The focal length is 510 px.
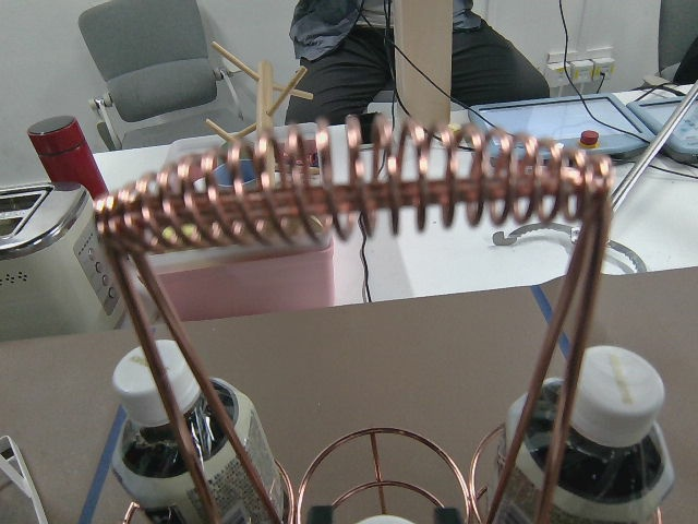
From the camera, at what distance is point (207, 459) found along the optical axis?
20.5cm

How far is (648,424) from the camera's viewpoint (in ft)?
0.550

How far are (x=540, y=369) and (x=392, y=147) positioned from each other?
75 mm

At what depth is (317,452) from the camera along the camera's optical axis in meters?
0.402

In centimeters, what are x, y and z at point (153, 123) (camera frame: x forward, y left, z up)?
(214.5, 83.0, 59.6)

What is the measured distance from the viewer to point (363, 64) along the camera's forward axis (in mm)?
1266

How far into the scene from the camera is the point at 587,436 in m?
0.175

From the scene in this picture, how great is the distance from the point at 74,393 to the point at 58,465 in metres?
0.076

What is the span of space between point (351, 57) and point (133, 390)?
3.971 feet

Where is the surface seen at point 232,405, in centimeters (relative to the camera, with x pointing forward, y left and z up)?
(22.4, 5.2, -6.2)

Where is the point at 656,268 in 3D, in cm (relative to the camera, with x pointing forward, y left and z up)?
(67.9, -41.1, -0.4)

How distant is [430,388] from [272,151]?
1.248ft

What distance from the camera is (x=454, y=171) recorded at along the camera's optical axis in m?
0.086

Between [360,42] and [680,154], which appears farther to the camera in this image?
[360,42]

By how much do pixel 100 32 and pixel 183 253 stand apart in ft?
5.634

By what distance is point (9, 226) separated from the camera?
56.3 cm

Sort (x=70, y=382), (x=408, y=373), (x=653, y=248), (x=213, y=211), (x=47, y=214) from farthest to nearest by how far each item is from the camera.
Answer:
(x=653, y=248) > (x=47, y=214) > (x=70, y=382) > (x=408, y=373) > (x=213, y=211)

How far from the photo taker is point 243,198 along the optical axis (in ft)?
0.287

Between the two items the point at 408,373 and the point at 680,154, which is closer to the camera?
the point at 408,373

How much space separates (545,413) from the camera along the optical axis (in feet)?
0.650

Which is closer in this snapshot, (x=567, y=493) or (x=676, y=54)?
(x=567, y=493)

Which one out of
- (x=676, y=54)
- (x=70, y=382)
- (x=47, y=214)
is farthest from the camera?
(x=676, y=54)

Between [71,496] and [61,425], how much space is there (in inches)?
2.97
